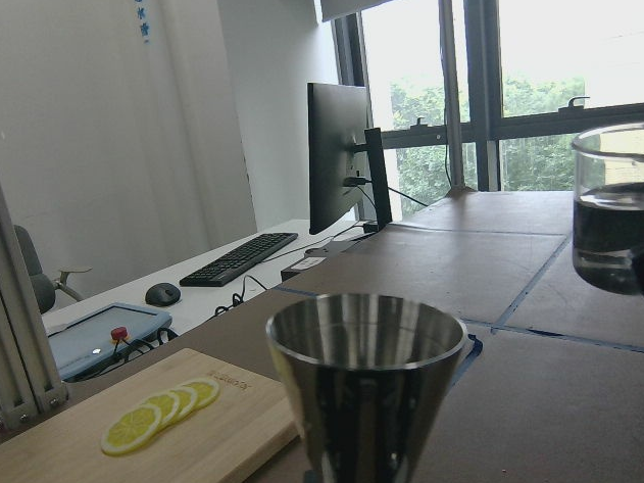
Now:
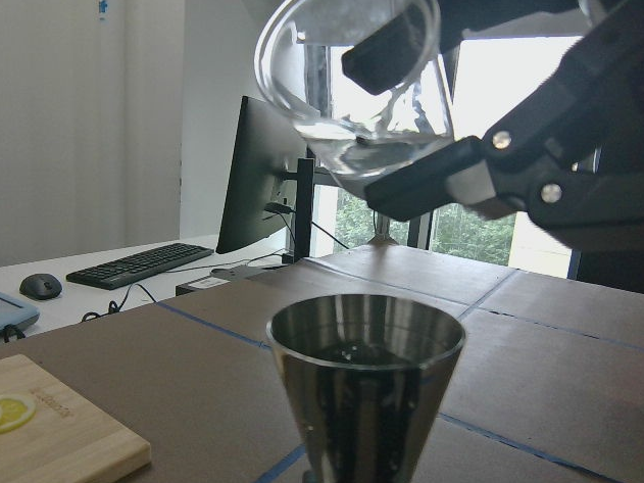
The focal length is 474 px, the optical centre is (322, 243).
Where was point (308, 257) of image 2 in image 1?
[392, 222]
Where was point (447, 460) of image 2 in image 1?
[585, 374]
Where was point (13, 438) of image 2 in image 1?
[213, 410]
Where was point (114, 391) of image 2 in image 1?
[271, 364]
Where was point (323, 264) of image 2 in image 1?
[409, 225]
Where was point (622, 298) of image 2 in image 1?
out of view
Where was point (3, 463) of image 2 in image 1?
[214, 428]
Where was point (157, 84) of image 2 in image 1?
[208, 89]
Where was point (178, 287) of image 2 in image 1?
[282, 272]
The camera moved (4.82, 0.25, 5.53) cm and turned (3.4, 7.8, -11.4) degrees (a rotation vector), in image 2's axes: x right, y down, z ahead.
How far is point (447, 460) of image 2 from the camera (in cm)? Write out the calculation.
In image 1: (585, 374)
Lens distortion: small
With the camera's turn undone = (585, 374) rotated by (-3.4, -7.8, 11.4) degrees = (479, 438)
Parallax in x = 479 − 447 = 32 px
Pixels from centre = 479 − 322 = 157 px
Depth = (focal length × move right − pixels from centre × move ahead) ÷ parallax = (474 × 4.82 − 157 × 5.53) ÷ 32 = (2284.68 − 868.21) ÷ 32 = 1416.47 ÷ 32 = 44.3 cm
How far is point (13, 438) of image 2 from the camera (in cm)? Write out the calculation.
In image 1: (213, 410)
Lens distortion: small
With the camera's turn undone = (213, 410) rotated by (-3.4, -7.8, 11.4) degrees = (103, 417)
Parallax in x = 103 − 13 = 90 px
Pixels from centre = 103 − 322 = -219 px
Depth = (focal length × move right − pixels from centre × move ahead) ÷ parallax = (474 × 4.82 − (-219) × 5.53) ÷ 90 = (2284.68 − (-1211.07)) ÷ 90 = 3495.75 ÷ 90 = 38.8 cm
